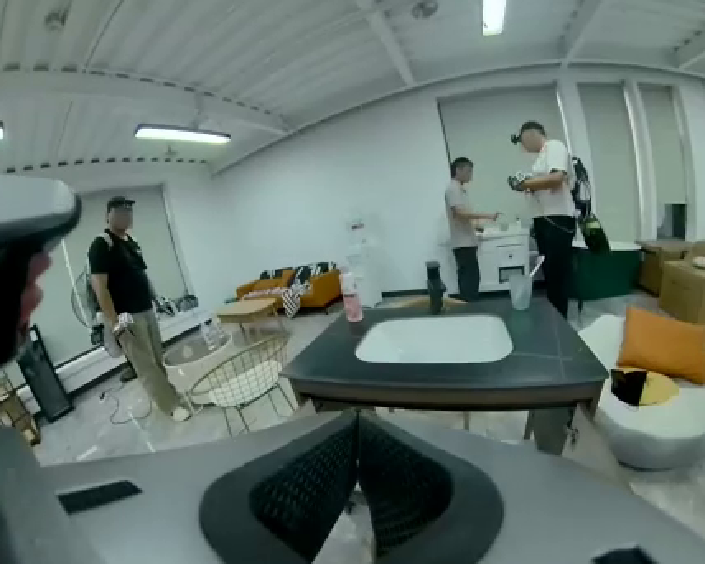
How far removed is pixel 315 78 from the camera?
89.33 inches

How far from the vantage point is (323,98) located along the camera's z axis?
2.735 m

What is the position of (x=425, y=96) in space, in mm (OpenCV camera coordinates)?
(849, -2219, 2511)

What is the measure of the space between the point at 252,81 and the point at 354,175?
1640 mm

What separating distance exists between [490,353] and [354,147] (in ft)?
10.371

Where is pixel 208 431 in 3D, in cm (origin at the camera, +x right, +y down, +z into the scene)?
(-96.9, 97.9, 136.8)

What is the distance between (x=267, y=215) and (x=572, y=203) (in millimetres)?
3913

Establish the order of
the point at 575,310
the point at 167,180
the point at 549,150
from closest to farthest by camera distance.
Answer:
1. the point at 549,150
2. the point at 575,310
3. the point at 167,180

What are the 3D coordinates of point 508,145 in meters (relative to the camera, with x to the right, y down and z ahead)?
(1.763, -1.581, 2.362)

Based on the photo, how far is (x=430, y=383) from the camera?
1.573 feet

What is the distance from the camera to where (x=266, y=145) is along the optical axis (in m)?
3.530

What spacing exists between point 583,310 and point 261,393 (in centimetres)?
270.0

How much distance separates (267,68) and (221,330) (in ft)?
7.995

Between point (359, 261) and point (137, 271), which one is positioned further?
point (359, 261)

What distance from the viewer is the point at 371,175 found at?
3.065 metres

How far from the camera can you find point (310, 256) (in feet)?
12.426

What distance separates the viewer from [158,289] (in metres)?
3.283

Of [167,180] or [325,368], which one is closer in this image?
[325,368]

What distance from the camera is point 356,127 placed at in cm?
294.3

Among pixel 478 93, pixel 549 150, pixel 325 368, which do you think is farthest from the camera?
pixel 478 93

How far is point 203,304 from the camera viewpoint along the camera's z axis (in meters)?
3.803

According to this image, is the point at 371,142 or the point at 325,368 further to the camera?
the point at 371,142

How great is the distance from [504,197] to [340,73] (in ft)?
7.565
